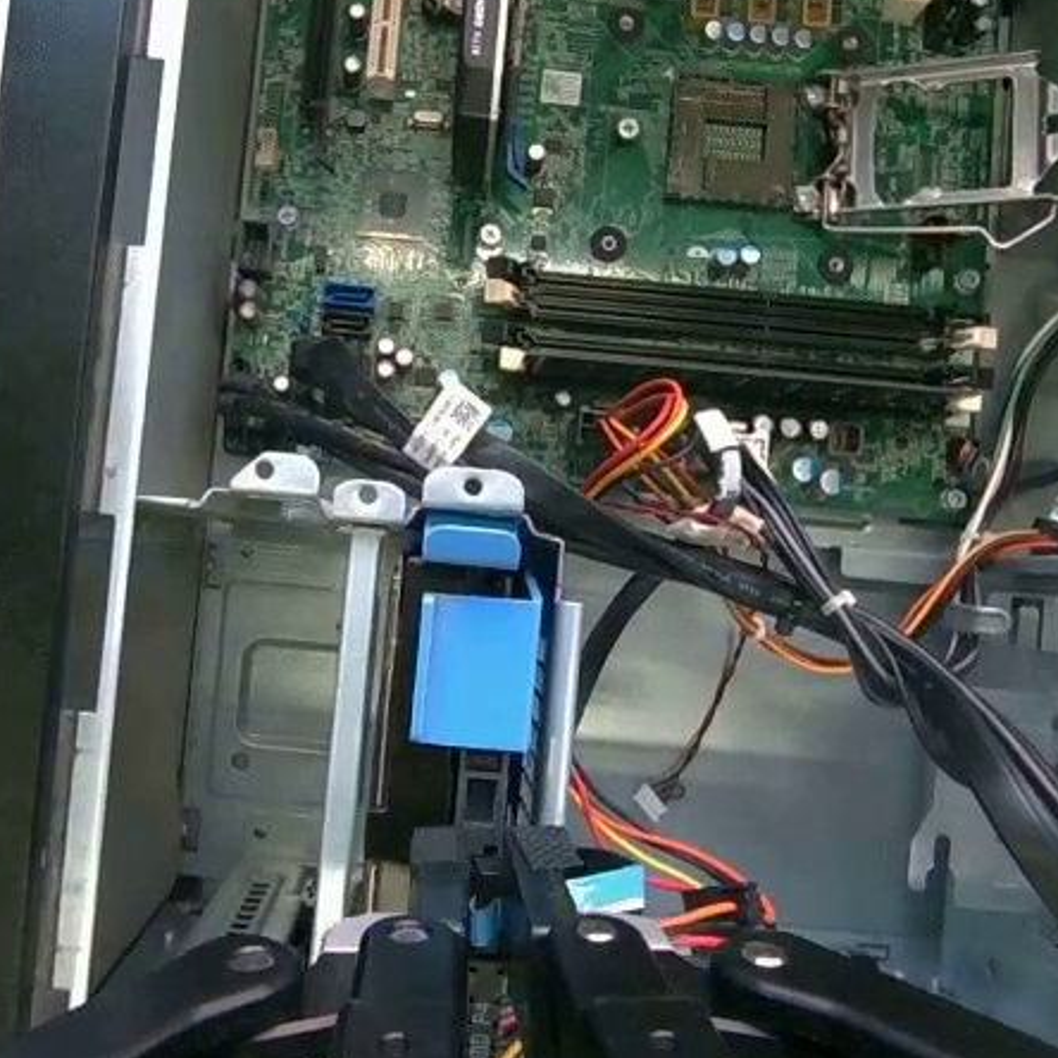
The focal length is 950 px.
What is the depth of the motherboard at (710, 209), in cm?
30.9
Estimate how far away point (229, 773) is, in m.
0.314
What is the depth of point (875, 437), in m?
0.306
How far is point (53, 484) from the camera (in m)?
0.148
